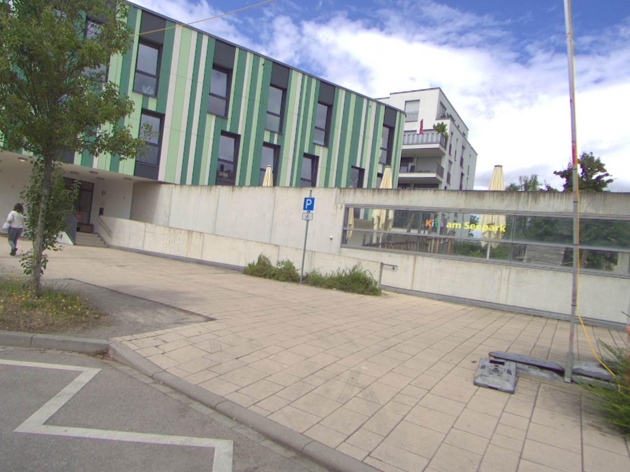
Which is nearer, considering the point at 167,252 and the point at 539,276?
the point at 539,276

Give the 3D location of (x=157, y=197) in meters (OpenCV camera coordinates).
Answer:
(-8.03, -1.89, 20.82)

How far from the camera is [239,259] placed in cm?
1559

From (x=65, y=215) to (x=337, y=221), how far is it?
33.2 ft

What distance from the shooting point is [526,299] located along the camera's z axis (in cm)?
1215

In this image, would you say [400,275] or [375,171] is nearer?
[400,275]

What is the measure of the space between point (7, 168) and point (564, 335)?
2688cm

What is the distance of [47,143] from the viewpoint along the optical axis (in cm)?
635

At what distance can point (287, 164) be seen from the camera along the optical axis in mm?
24792

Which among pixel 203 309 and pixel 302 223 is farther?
pixel 302 223

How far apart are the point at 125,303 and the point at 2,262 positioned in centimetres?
588

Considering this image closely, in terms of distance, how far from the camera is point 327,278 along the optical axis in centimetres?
1331

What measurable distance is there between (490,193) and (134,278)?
10.3 meters

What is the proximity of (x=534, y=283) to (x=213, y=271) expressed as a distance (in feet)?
32.3

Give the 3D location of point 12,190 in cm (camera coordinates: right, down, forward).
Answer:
(-1666, -243, 2202)

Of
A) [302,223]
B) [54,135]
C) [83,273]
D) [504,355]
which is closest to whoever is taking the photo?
[504,355]

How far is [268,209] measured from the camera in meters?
17.1

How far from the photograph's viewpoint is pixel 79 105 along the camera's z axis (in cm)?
594

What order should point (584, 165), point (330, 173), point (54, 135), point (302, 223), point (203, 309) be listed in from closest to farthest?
point (584, 165), point (54, 135), point (203, 309), point (302, 223), point (330, 173)

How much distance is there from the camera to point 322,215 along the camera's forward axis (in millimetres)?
15746

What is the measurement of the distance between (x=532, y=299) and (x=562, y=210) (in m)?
2.46

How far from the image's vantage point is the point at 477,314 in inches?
421

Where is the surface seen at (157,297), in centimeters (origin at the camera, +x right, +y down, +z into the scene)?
(-310, 116, 800)
